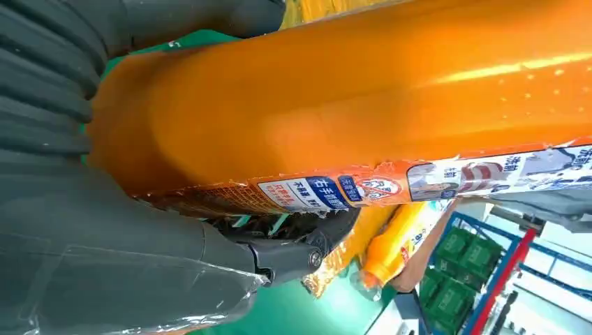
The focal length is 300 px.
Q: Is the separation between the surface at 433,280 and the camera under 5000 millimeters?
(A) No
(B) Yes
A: (B)
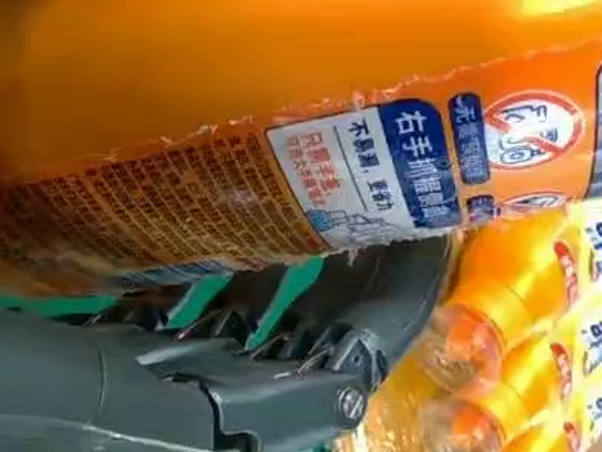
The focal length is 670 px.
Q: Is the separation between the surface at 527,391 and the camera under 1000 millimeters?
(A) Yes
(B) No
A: (A)
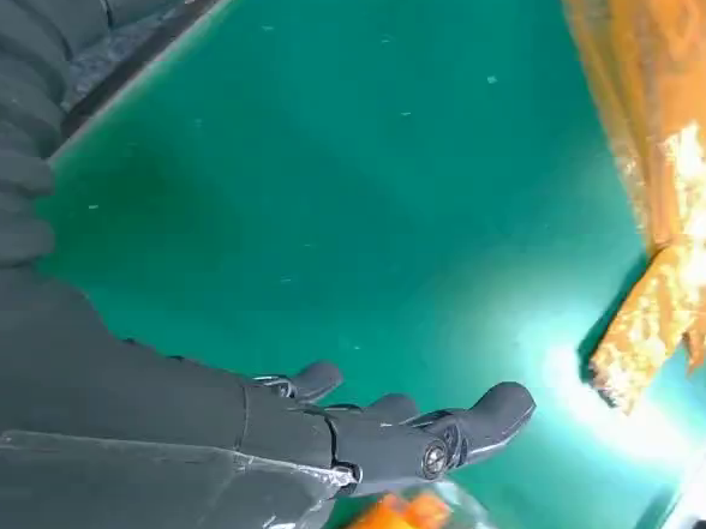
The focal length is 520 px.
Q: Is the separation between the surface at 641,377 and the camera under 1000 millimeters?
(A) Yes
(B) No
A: (A)
